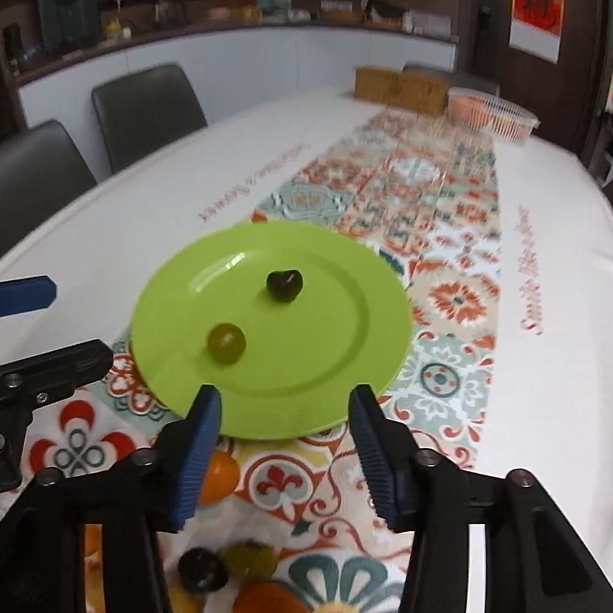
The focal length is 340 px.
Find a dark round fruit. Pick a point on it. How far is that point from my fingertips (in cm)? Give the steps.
Where the fingertips would meet: at (288, 394), depth: about 12.9 cm
Dark round fruit: at (284, 284), depth: about 27.0 cm
Forward = object depth - fingertip depth = 27.0 - 12.9 = 14.1 cm
Right of the fingertips: about -0.2 cm
Down from the fingertips: about -5.0 cm
Straight-line distance = sqrt(forward^2 + right^2 + down^2) = sqrt(14.1^2 + (-0.2)^2 + (-5.0)^2) = 15.0 cm
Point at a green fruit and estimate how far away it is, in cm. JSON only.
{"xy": [250, 559], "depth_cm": 13.4}
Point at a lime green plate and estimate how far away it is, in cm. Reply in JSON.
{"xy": [335, 390], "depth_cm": 21.2}
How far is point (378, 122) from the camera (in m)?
0.666
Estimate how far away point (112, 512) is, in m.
0.054
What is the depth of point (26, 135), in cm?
58.7
